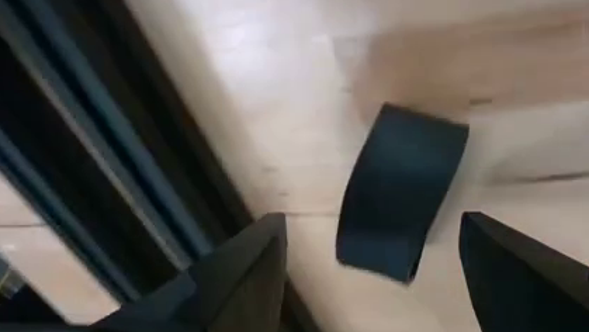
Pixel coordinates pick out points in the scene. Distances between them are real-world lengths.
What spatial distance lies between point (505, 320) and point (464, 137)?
0.130 ft

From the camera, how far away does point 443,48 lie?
9.5 cm

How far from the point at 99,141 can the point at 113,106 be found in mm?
16

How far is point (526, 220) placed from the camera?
0.12 metres

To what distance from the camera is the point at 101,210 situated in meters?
0.17

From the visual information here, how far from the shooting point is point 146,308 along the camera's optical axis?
64 millimetres

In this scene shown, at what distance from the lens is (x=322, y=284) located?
0.17 meters

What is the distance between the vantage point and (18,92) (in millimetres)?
147

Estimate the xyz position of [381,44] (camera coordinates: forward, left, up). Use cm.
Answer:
(10.0, -2.0, 2.7)

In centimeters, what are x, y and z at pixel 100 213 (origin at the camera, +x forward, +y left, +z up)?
(17.2, 7.0, -1.7)

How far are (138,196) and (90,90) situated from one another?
36 millimetres

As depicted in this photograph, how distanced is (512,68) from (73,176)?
14.2 cm

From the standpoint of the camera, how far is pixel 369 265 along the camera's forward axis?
116 millimetres

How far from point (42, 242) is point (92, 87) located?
0.499 ft

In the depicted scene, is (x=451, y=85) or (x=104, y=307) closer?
(x=451, y=85)

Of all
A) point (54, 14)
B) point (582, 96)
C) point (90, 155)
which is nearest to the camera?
point (582, 96)

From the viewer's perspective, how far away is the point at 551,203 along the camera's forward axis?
0.11 meters

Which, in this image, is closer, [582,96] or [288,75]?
[582,96]

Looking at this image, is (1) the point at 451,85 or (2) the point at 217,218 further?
(2) the point at 217,218

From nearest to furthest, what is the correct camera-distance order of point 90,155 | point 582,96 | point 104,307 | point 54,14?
point 582,96, point 54,14, point 90,155, point 104,307

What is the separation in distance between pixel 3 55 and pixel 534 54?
146 millimetres

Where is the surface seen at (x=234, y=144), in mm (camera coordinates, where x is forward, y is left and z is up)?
(141, 18, 7)

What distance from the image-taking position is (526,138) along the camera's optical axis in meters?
0.10
